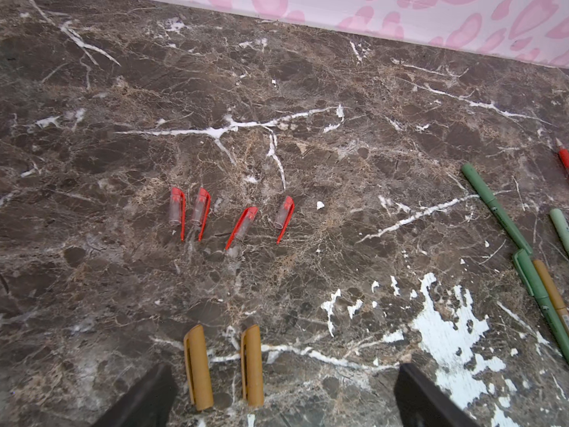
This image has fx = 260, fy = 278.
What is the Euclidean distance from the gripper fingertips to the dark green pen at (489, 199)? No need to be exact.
0.40 metres

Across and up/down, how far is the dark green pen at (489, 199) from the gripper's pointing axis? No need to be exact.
0.29 metres to the right, then 0.04 metres down

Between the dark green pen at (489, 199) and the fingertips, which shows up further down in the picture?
the fingertips

